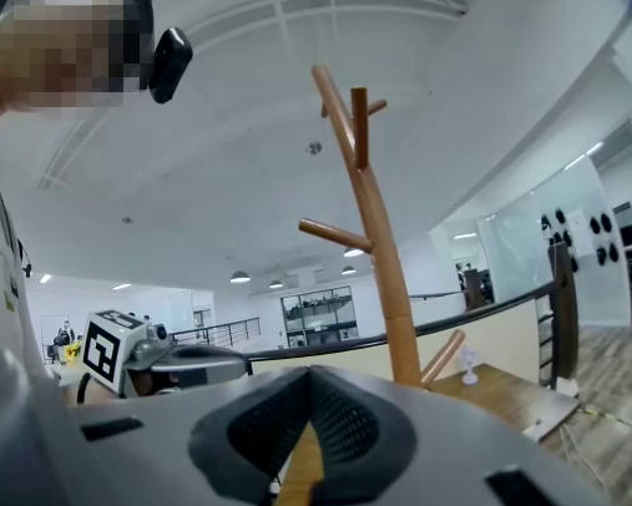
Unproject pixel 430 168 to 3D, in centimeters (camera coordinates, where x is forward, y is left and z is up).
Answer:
(253.2, -174.4, 131.3)

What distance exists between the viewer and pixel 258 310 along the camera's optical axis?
6042mm

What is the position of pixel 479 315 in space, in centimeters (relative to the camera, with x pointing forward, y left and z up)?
(81.7, -91.1, -33.0)

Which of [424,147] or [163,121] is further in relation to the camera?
[424,147]

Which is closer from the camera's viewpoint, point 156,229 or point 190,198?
point 190,198

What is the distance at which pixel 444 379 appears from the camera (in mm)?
731

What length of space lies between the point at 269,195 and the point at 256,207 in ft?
1.48

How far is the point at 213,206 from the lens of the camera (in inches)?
134.02

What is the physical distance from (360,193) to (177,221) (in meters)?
4.45

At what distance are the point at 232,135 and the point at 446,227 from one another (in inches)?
164.32

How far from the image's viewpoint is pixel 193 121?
75.85 inches

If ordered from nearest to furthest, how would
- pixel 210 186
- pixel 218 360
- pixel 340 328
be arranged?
pixel 218 360 → pixel 210 186 → pixel 340 328

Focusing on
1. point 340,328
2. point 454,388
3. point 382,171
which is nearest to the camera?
point 454,388

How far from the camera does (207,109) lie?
1848 millimetres

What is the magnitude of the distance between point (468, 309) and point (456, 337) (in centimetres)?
291.4

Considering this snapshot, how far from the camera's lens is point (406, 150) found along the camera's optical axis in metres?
3.00

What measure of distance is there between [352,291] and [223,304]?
173.75 inches

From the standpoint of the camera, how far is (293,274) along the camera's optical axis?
247.44 inches

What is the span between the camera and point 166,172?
243.8 centimetres

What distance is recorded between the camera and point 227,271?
5.68 m

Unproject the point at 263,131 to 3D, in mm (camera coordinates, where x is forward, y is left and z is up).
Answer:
(2341, 712, 1695)

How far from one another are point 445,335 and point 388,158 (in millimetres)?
3238

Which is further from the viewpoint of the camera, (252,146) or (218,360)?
(252,146)
